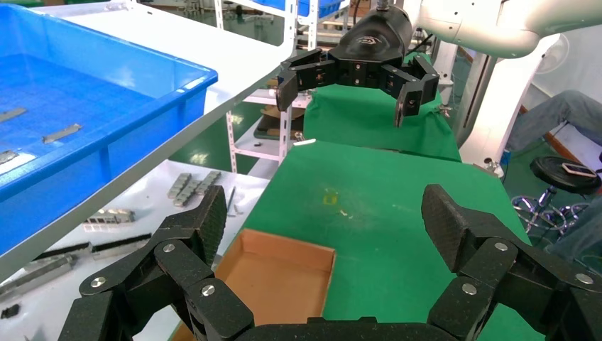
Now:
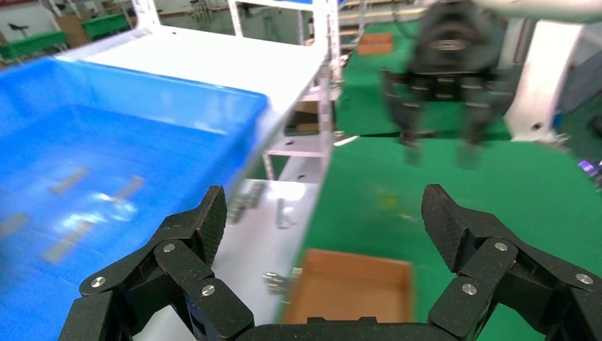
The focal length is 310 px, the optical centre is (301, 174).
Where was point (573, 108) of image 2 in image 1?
[520, 149]
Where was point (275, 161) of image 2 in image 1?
[241, 161]
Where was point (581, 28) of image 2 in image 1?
[530, 76]
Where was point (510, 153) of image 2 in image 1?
[453, 171]
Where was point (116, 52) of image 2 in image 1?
[85, 18]
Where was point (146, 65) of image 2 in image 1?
[113, 35]
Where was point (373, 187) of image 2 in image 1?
[320, 186]
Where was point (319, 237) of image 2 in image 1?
[260, 222]
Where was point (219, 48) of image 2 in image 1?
[190, 33]
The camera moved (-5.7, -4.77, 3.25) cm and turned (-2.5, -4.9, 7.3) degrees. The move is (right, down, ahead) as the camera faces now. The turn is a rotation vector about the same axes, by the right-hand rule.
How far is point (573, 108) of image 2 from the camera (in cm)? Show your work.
Match in image 1: (520, 149)
Lens distortion: small
Without the rotation = (520, 149) rotated by (2.5, 4.9, -7.3) degrees = (558, 102)
Disparity in x = 558 - 573 = -15 px
Pixels from centre = 558 - 301 = 257 px
Depth = (focal length * move right - pixels from centre * move ahead) / disparity = (310 * (-5.7) - 257 * 3.25) / (-15) = (-1767 - 835.25) / (-15) = -2602.25 / (-15) = 173.5 cm
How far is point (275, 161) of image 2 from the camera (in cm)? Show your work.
Match in image 1: (241, 161)
Lens distortion: small
Without the rotation = (241, 161) rotated by (2.5, 4.9, -7.3) degrees = (266, 154)
Disparity in x = 266 - 275 = -9 px, too small to triangulate
Depth by eye: about 217.9 cm
